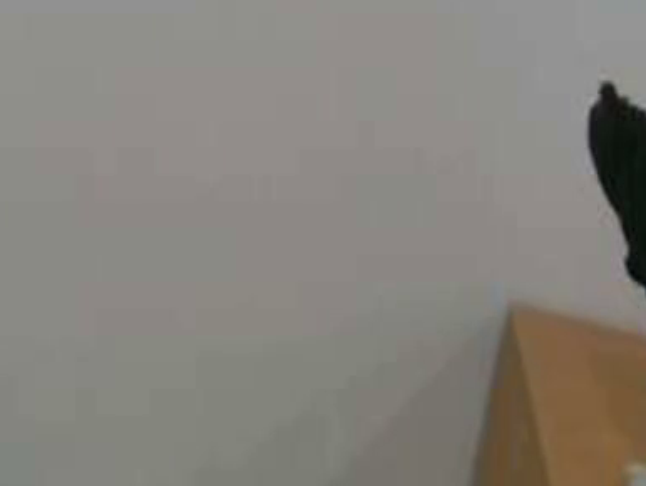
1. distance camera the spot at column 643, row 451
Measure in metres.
0.515
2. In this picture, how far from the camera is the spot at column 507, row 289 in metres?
0.640
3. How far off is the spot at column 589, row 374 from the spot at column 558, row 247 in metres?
0.081
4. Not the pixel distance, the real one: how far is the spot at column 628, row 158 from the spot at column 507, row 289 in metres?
0.524
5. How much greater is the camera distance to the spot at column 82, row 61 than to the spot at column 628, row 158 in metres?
0.490
